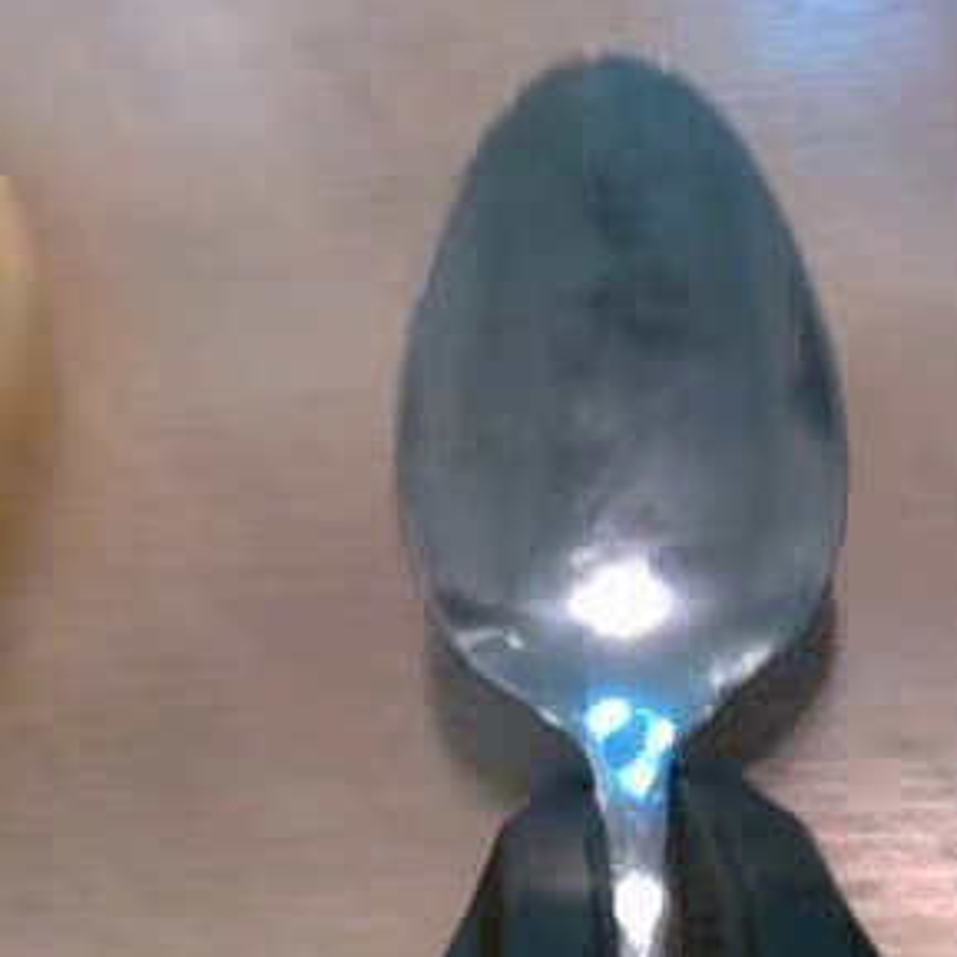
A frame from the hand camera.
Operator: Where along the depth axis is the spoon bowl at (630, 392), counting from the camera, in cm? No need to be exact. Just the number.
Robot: 11
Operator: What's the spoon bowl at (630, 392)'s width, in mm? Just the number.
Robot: 38
